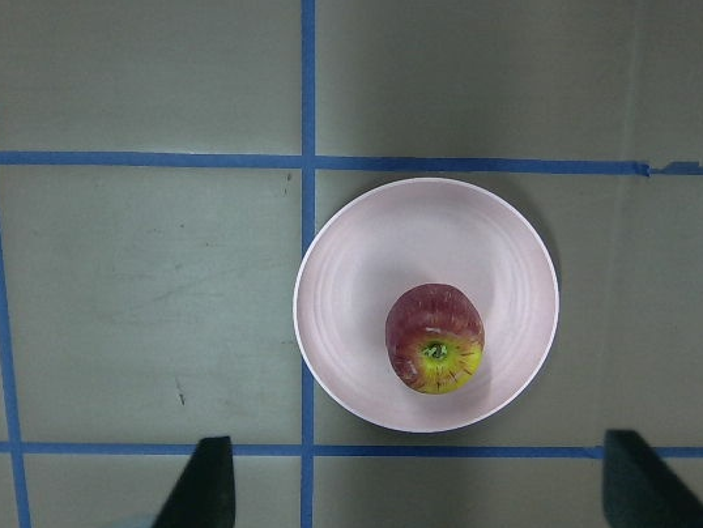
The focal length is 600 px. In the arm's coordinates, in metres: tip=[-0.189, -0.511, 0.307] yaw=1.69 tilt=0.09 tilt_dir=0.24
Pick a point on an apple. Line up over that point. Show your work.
Apple: at (437, 339)
Spot straight below the gripper: (378, 228)
Offset right in the image ≈ 0.038 m
Offset up in the image ≈ -0.065 m
Image right, in the arm's axes = (cos(yaw), sin(yaw)) = (cos(1.69), sin(1.69)) = (-0.119, 0.993)
Image up, in the arm's axes = (-sin(yaw), cos(yaw)) = (-0.993, -0.119)
Move = offset right × image right + offset up × image up = 0.038 × (-0.119, 0.993) + (-0.065) × (-0.993, -0.119) = (0.060, 0.045) m
Target = tip + move = (-0.189, -0.511) + (0.060, 0.045) = (-0.129, -0.466) m
Length of the move = √(0.060² + 0.045²) = 0.075 m
Already lined up (within 0.02 m)? 0.075 ≥ 0.02, so no
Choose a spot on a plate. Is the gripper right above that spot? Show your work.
Plate: at (363, 294)
Spot straight below the gripper: (378, 228)
Offset right in the image ≈ -0.012 m
Offset up in the image ≈ -0.054 m
Image right, in the arm's axes = (cos(yaw), sin(yaw)) = (cos(1.69), sin(1.69)) = (-0.119, 0.993)
Image up, in the arm's axes = (-sin(yaw), cos(yaw)) = (-0.993, -0.119)
Move = offset right × image right + offset up × image up = -0.012 × (-0.119, 0.993) + (-0.054) × (-0.993, -0.119) = (0.055, -0.005) m
Target = tip + move = (-0.189, -0.511) + (0.055, -0.005) = (-0.134, -0.516) m
Length of the move = √(0.055² + (-0.005)²) = 0.055 m
Lined up (within 0.02 m)? 0.055 ≥ 0.02, so no
